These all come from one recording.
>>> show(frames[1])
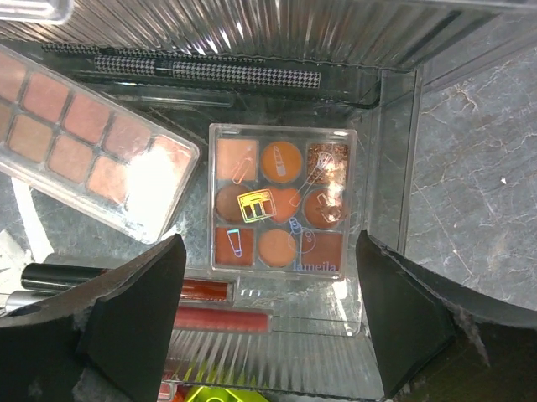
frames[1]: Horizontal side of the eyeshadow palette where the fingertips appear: right
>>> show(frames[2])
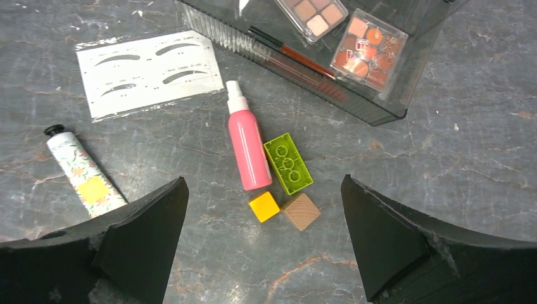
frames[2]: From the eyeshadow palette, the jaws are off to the left as seen in the photo.
